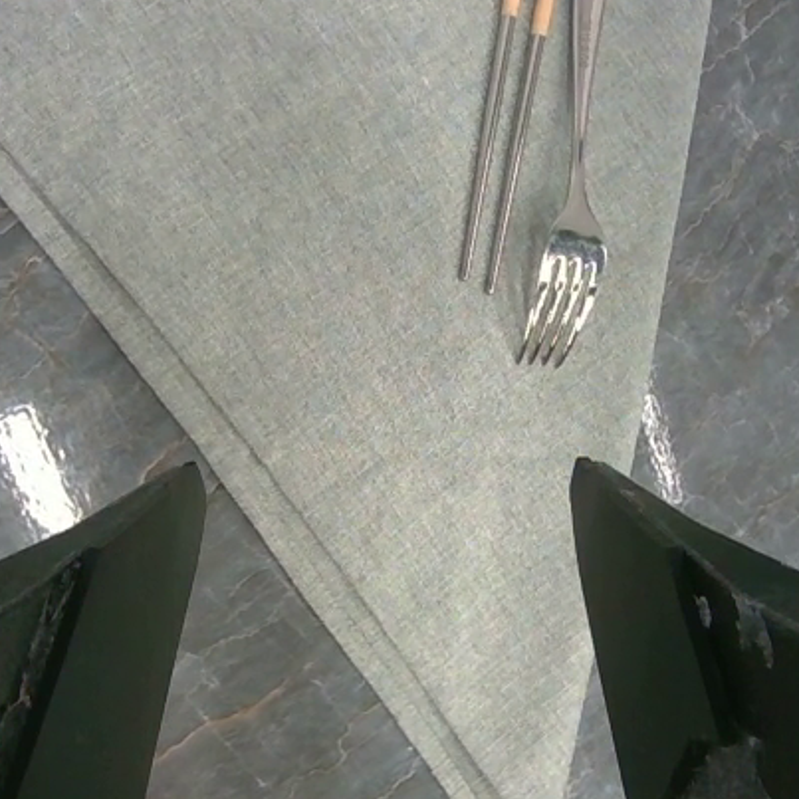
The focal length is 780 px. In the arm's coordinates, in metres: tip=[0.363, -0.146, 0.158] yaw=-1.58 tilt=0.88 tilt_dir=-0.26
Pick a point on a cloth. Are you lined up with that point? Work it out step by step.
Cloth: at (221, 106)
Spot straight below the gripper: (275, 422)
Gap right in the picture: about -0.019 m
Gap up in the picture: about 0.114 m
Picture right, in the arm's axes = (cos(yaw), sin(yaw)) = (cos(-1.58), sin(-1.58)) = (-0.009, -1.000)
Picture up, in the arm's axes = (-sin(yaw), cos(yaw)) = (1.000, -0.009)
Move = gap right * picture right + gap up * picture up = -0.019 * (-0.009, -1.000) + 0.114 * (1.000, -0.009) = (0.114, 0.018) m
Target = tip + move = (0.363, -0.146) + (0.114, 0.018) = (0.477, -0.128) m
Distance to move = sqrt(0.114^2 + 0.018^2) = 0.115 m
Lined up (within 0.02 m)? 0.115 >= 0.02, so no
